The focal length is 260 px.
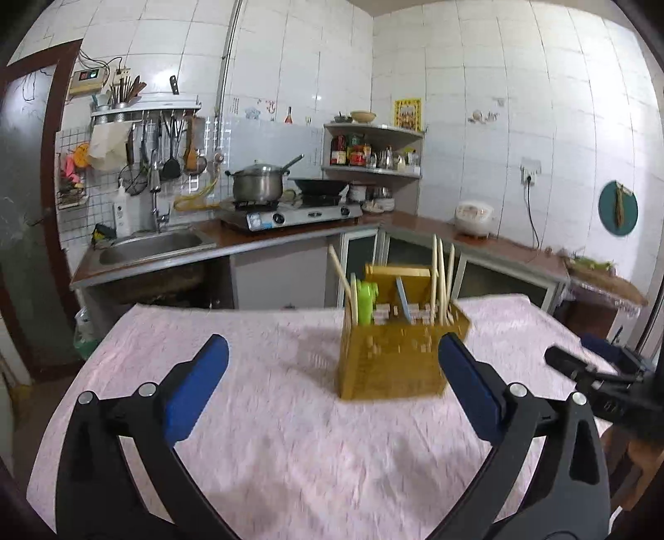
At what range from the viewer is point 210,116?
1.107 meters

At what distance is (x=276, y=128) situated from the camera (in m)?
1.424

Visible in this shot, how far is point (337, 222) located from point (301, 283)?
0.364m

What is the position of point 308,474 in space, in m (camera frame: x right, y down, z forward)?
(-0.024, 0.216, 0.200)

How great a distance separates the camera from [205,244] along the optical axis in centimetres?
86.7

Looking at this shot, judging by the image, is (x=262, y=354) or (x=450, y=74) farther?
(x=450, y=74)

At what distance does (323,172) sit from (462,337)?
173.0 cm

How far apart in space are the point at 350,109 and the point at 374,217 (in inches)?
38.15

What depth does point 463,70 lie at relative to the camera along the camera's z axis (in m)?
1.270

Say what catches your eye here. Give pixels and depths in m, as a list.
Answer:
- yellow utensil holder (390, 362): 0.283 m

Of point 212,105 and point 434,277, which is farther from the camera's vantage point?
point 212,105

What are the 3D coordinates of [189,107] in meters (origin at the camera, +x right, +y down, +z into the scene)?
(-0.697, -0.774, 0.940)

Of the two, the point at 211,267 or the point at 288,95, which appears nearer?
the point at 211,267

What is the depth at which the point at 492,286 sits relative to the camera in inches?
42.56

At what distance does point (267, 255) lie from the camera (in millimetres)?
1060

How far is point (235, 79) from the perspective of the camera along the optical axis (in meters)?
1.115

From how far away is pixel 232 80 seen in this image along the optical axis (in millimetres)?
1103

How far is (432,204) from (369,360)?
174.0 centimetres
